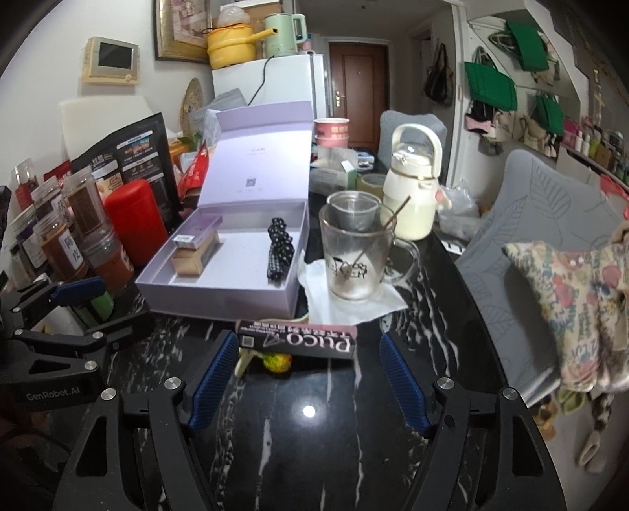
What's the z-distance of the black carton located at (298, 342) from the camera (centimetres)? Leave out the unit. 22.2
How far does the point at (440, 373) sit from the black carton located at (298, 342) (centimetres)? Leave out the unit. 15.6
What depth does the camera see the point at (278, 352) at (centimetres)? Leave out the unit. 22.2
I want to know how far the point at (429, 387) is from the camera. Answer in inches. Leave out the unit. 2.8
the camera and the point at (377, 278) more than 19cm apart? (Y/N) Y.
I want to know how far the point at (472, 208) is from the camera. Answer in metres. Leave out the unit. 1.648
